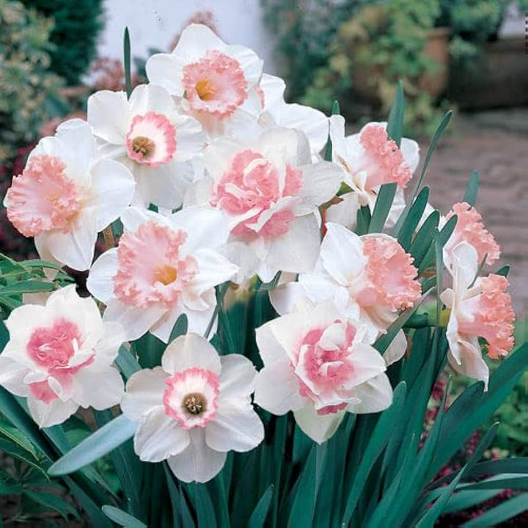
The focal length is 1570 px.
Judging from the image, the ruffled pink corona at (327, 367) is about 2.2 inches long.
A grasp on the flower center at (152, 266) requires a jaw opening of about 2.2 inches.
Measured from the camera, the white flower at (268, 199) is 40.3 inches away.
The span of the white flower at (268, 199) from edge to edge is 4.1 inches.
